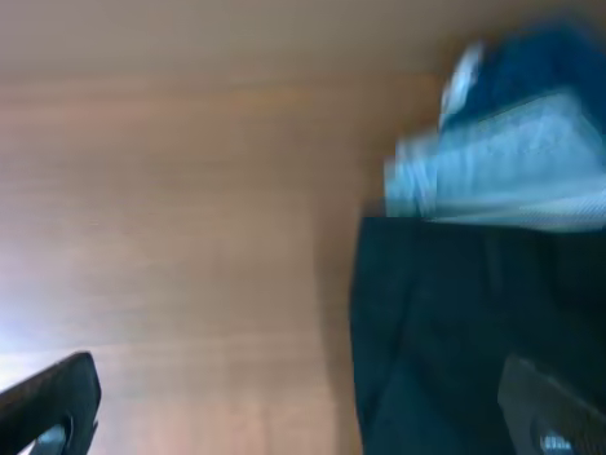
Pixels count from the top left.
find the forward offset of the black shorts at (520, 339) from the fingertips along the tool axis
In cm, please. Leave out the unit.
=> 15.1
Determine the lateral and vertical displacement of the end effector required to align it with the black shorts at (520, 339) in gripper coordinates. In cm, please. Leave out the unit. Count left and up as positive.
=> (-14.1, -11.7)
